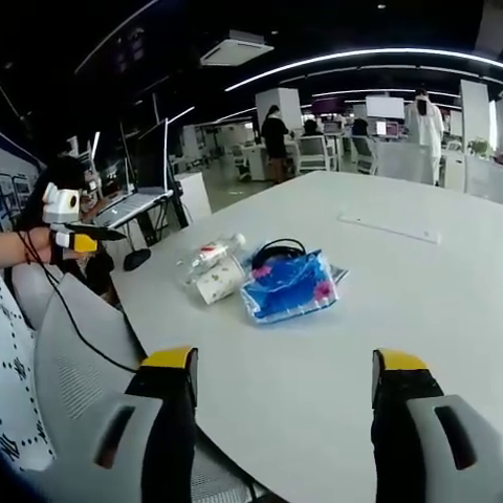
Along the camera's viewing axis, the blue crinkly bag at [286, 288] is 33.2 centimetres out.
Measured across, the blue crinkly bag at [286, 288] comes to 14.0 centimetres.
